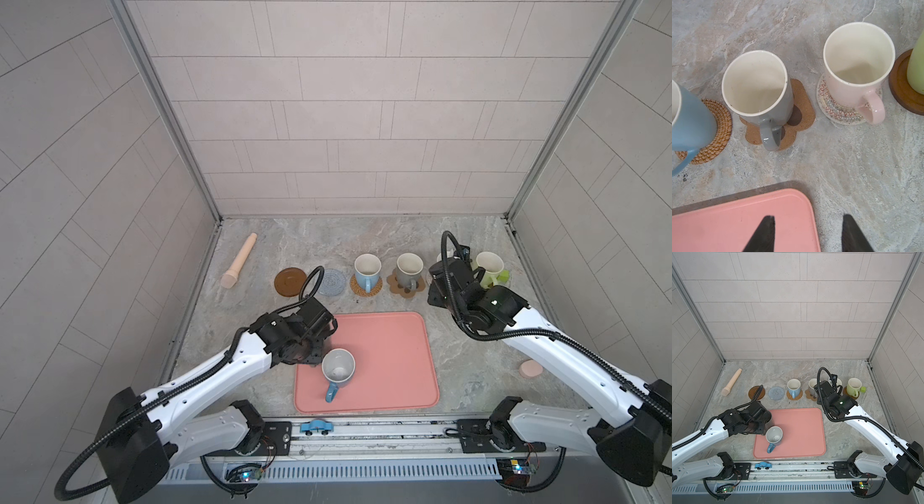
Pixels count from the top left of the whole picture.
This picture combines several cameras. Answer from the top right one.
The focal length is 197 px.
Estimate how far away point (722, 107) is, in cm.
34.9
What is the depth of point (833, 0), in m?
0.397
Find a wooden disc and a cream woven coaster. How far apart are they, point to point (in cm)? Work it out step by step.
Wooden disc: at (912, 102), depth ≈ 30.4 cm
Cream woven coaster: at (839, 114), depth ≈ 31.8 cm
Gap across the image ≈ 11.3 cm
Depth gap = 31.8 - 30.4 = 1.4 cm
Distance = √(gap across the image² + depth gap²) = √(11.3² + 1.4²) = 11.4 cm
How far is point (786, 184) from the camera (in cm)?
30.2
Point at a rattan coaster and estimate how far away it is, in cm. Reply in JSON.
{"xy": [721, 132], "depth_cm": 33.5}
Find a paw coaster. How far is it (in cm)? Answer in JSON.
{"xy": [800, 114], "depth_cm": 32.7}
